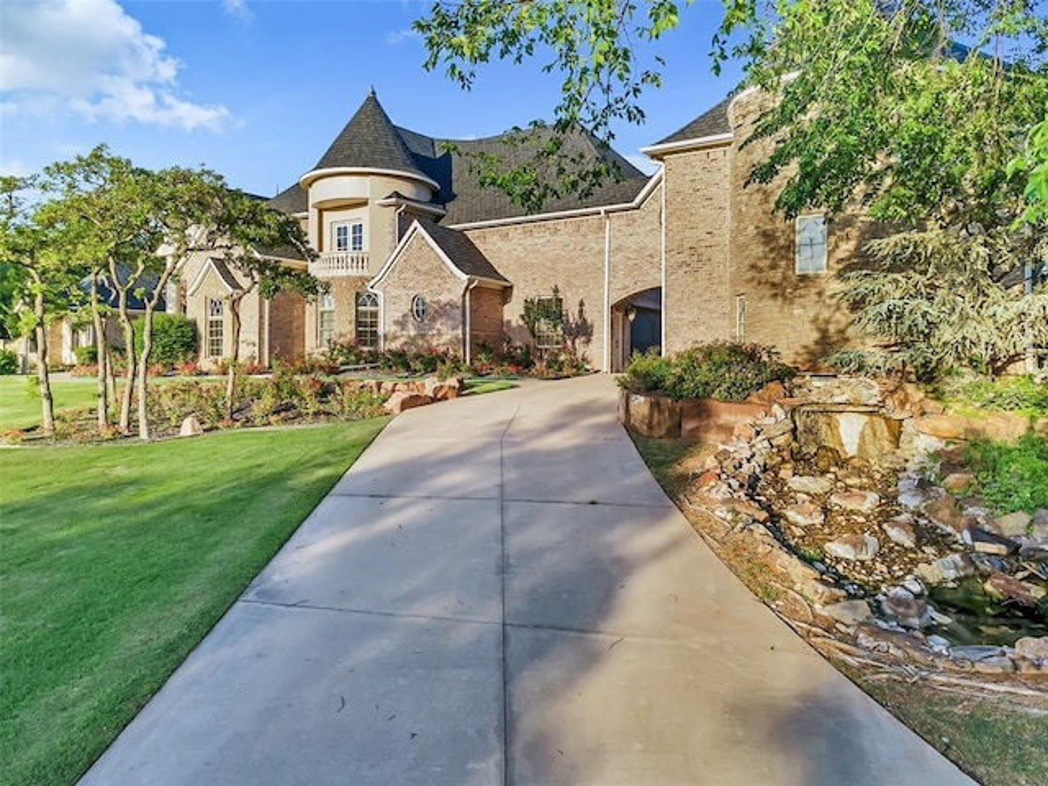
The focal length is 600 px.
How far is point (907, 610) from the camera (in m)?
4.250
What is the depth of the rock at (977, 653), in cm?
357.1
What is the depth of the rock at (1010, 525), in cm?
562.1
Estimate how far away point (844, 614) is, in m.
3.963
